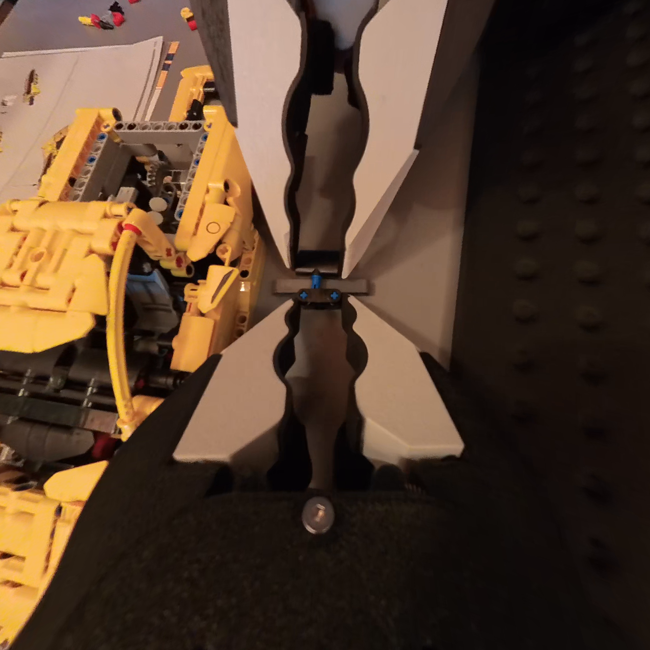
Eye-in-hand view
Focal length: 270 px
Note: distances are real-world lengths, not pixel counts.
Going straight from the spot at [563, 321] to the spot at [104, 203] covers twenty centimetres.
Out of the spot at [5, 403] and the spot at [469, 434], the one further from the camera is the spot at [5, 403].
In this image, the depth of the spot at [288, 58] is roughly nine centimetres.
Seen from the camera, of the spot at [520, 489] and the spot at [104, 203] the further one is the spot at [104, 203].
The Euclidean distance from the spot at [5, 403] to the spot at [520, 489] measures eighteen centimetres.
